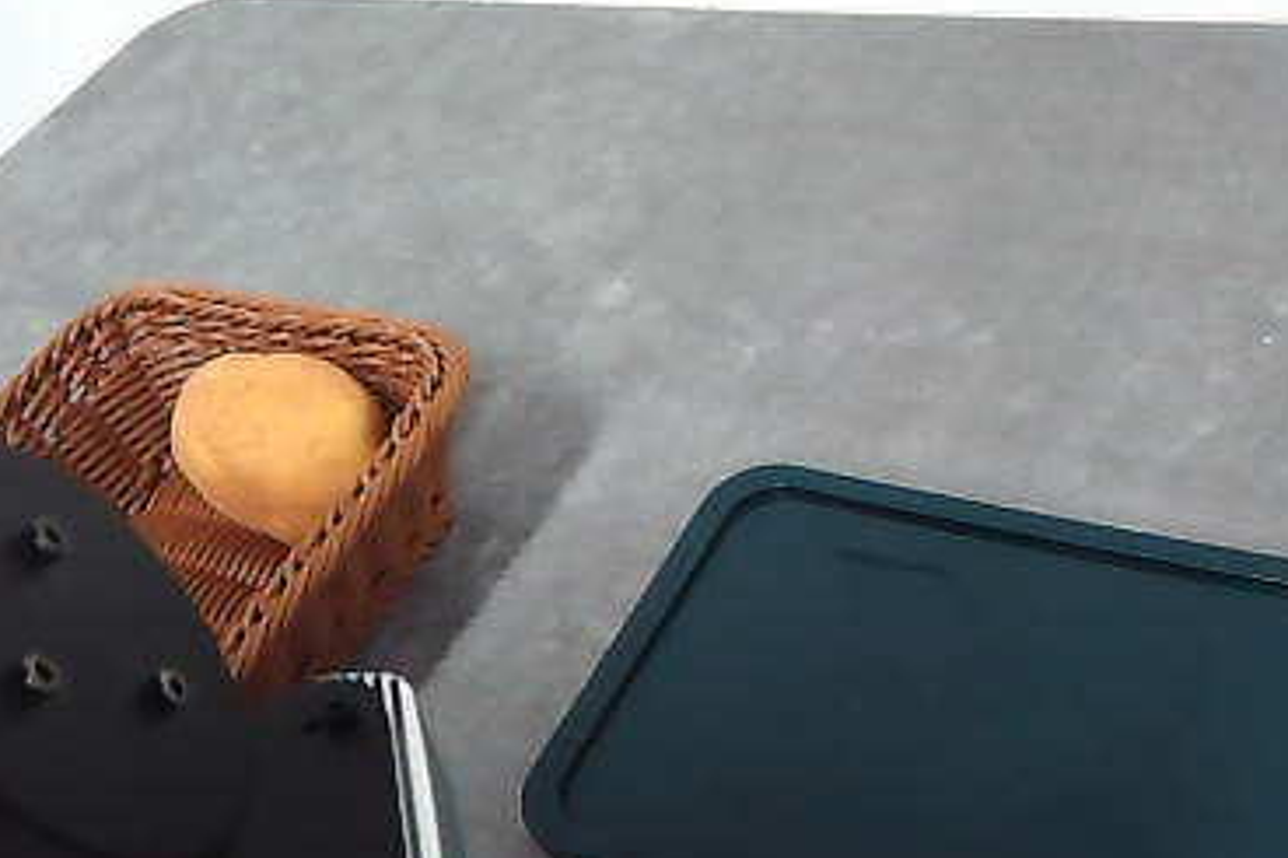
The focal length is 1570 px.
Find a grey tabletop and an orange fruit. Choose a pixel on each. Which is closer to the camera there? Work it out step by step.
Grey tabletop: pixel (1086, 215), depth ≈ 61.7 cm
Orange fruit: pixel (267, 436), depth ≈ 54.0 cm
Comparison: 54.0 < 61.7
Closer to the camera: orange fruit
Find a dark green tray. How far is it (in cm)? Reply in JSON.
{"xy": [1034, 775], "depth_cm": 45.7}
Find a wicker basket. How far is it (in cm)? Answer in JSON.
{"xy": [355, 495], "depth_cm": 51.9}
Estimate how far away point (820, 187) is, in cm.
67.4
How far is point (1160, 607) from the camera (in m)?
0.483
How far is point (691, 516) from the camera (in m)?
0.555
